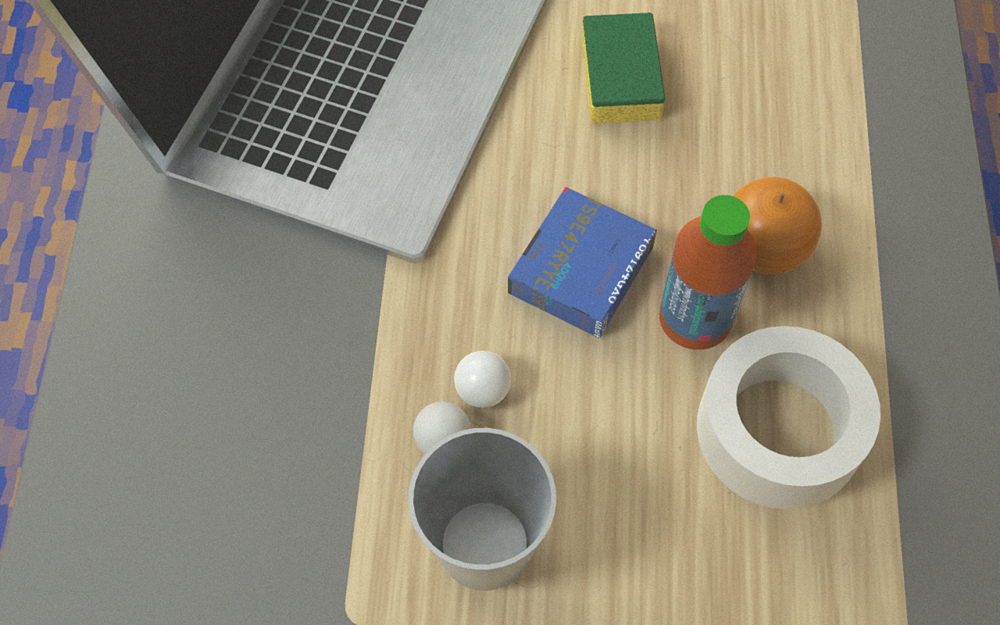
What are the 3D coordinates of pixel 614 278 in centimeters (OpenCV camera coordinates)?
(8.3, -2.5, 90.6)

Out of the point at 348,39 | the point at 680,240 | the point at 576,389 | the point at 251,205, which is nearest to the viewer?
the point at 680,240

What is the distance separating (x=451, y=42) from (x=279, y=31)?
142 millimetres

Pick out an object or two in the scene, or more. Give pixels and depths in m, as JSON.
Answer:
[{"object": "cup", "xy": [482, 505], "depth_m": 0.854}]

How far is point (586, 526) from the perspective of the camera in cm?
85.1

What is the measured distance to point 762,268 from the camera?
907 millimetres

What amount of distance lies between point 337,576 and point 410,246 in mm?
250

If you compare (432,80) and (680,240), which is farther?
(432,80)

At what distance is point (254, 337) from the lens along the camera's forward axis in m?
0.917

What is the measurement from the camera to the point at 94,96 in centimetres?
189.1

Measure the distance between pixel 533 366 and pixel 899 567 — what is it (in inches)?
11.17

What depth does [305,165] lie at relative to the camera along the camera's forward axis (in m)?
0.969

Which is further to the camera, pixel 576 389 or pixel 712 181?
pixel 712 181

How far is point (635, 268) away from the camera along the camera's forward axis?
3.007 ft

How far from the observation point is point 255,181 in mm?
964

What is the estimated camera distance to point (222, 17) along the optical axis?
0.993 m

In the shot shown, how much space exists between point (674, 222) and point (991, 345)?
0.247 meters

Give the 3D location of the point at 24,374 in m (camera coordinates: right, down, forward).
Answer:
(-0.638, 0.083, 1.684)
